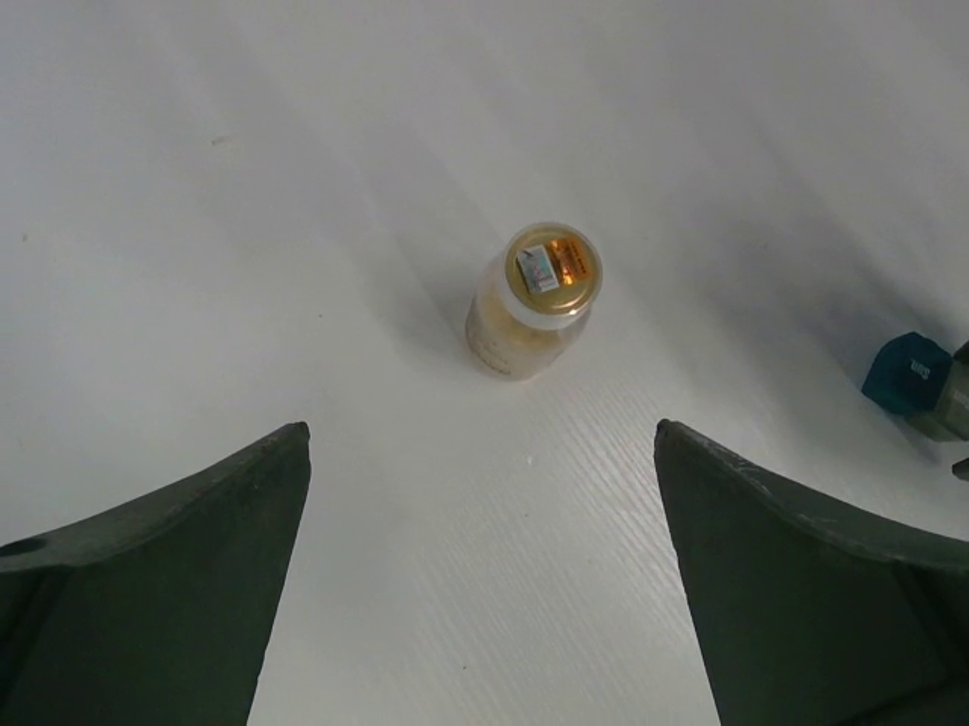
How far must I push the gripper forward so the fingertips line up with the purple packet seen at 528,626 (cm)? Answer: not in this picture
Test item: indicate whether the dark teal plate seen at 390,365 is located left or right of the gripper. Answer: not in frame
